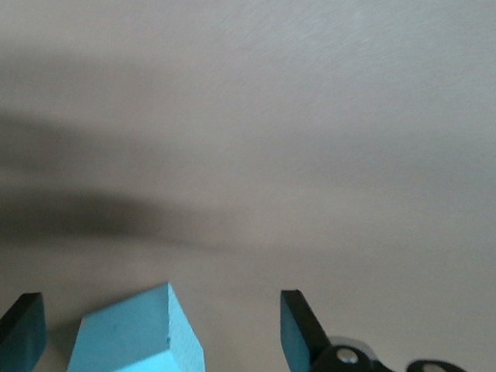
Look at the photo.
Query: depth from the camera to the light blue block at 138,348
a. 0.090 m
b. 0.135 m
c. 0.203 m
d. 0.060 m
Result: c
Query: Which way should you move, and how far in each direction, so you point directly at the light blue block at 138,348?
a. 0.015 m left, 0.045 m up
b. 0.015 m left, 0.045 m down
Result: b
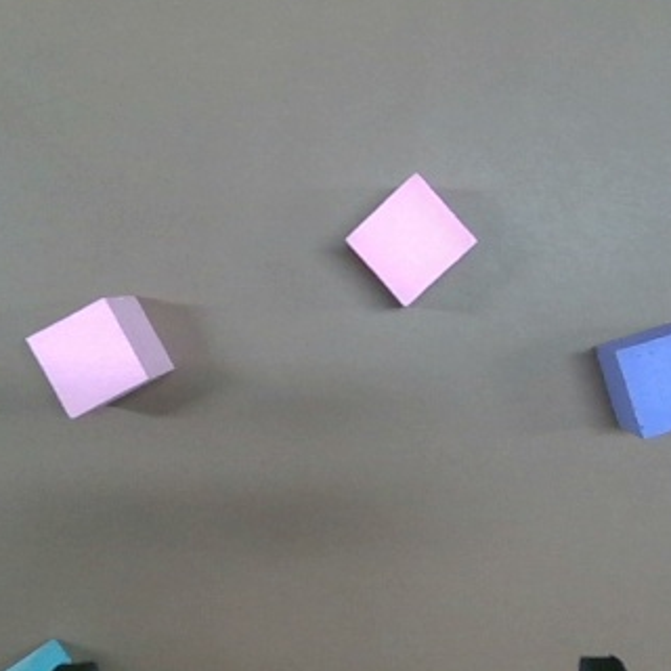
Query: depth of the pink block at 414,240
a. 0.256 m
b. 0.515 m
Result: b
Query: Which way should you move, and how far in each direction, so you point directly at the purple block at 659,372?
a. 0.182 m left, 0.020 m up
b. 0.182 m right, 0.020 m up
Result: b
